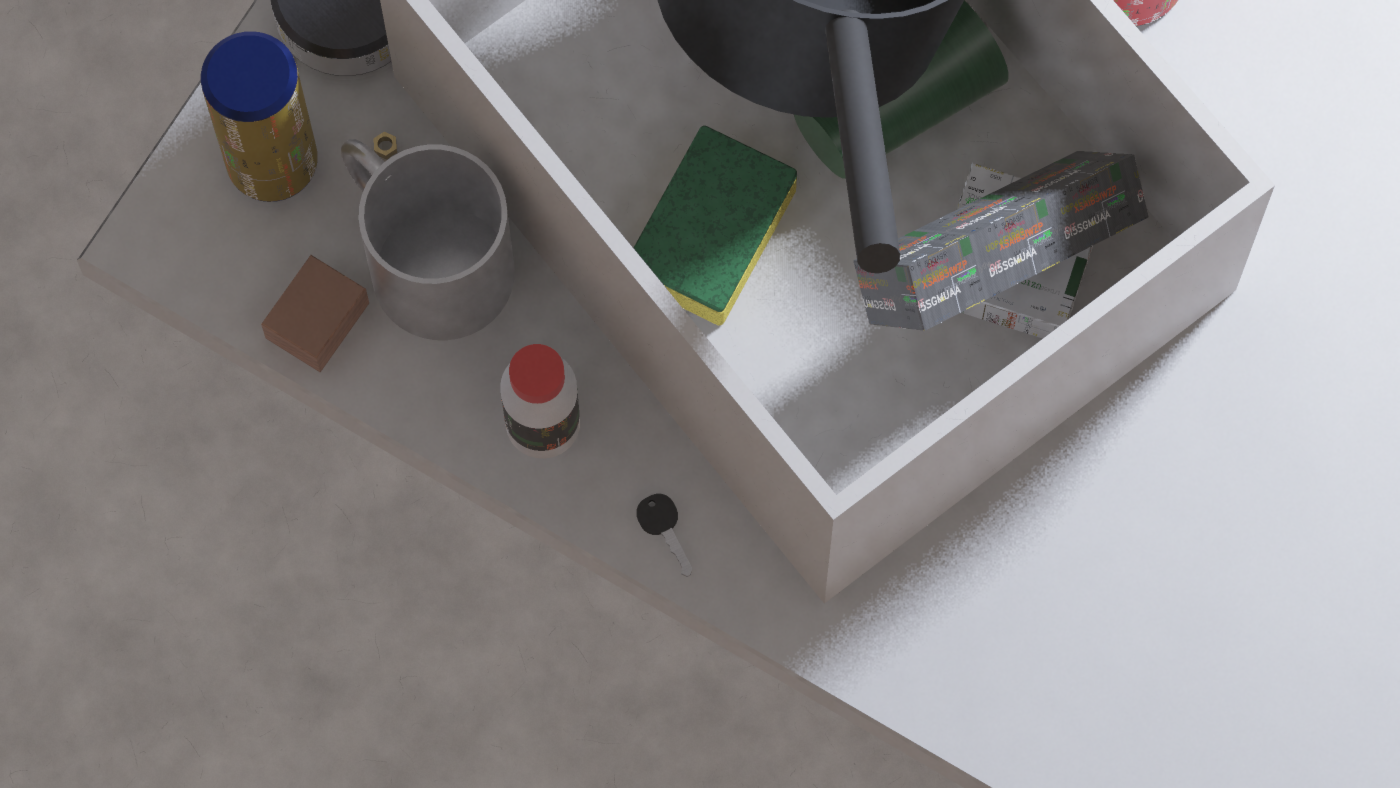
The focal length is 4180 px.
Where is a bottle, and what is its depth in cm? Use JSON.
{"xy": [540, 402], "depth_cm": 227.4}
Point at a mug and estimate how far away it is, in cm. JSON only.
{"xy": [433, 237], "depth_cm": 238.9}
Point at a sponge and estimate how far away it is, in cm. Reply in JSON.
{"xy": [715, 222], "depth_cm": 236.1}
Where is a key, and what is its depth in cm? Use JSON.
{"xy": [663, 525], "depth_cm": 233.8}
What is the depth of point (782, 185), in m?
2.37
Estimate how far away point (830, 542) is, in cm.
220.9
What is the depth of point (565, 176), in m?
2.22
